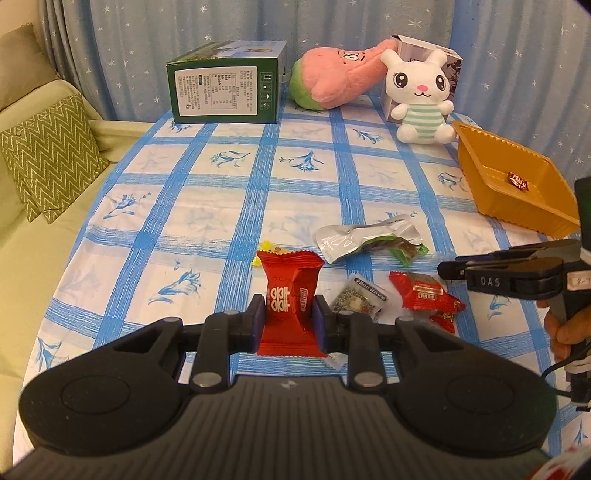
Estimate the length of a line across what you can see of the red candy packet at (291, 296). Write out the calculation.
Actual size ≈ 5.7 cm
Opposite edges: (291, 252), (291, 355)
Apparent size = 355 − 252 = 103 px
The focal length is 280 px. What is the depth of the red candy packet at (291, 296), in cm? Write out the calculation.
Distance from the camera = focal length × actual size / apparent size = 280 × 5.7 / 103 = 15.5 cm
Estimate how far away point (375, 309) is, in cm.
22.5
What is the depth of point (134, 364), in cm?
6.0
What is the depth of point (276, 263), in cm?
15.3
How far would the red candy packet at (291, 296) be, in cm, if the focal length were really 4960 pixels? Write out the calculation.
Distance from the camera = focal length × actual size / apparent size = 4960 × 5.7 / 103 = 274.5 cm
